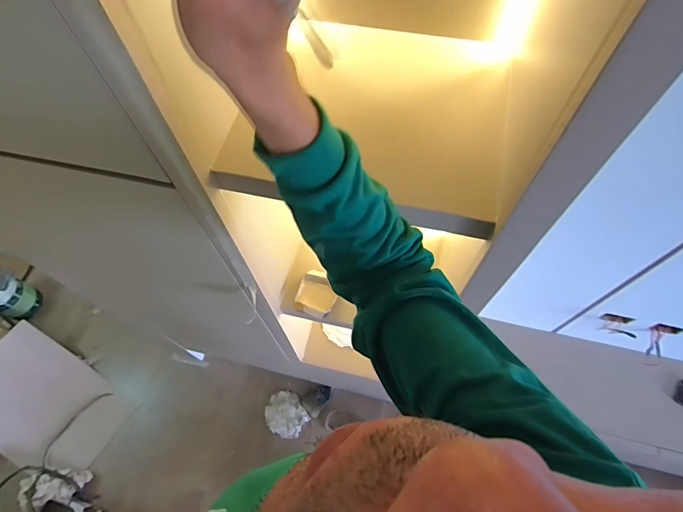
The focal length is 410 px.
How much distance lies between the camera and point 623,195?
0.97m

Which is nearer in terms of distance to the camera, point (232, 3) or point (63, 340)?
point (232, 3)

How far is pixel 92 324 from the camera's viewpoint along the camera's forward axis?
5.962 ft

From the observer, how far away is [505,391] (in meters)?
0.28

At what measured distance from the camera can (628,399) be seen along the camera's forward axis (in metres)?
1.33

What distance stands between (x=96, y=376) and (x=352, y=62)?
183.3 cm

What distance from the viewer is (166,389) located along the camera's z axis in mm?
1707

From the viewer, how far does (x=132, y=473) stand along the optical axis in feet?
5.30

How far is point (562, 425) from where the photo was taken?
0.25 m

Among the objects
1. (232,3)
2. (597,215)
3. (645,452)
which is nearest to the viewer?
(232,3)

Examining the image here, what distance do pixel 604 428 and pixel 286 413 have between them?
3.859ft

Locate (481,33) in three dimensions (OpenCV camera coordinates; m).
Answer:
(0.183, -0.291, 0.533)

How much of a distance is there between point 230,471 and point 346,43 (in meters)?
1.66

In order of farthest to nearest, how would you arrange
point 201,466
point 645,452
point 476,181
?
point 201,466
point 645,452
point 476,181

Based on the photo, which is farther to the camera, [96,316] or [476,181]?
[96,316]

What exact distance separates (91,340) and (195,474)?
29.70 inches

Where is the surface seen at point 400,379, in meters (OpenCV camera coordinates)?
(0.049, 0.104, 0.341)

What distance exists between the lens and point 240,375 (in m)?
1.74

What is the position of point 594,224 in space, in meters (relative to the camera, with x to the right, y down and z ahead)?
(0.664, -0.083, 1.070)

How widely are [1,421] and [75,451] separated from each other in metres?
0.30

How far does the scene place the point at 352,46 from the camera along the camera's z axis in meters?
0.60

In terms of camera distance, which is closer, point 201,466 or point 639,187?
point 639,187

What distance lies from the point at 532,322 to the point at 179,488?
1.51 metres
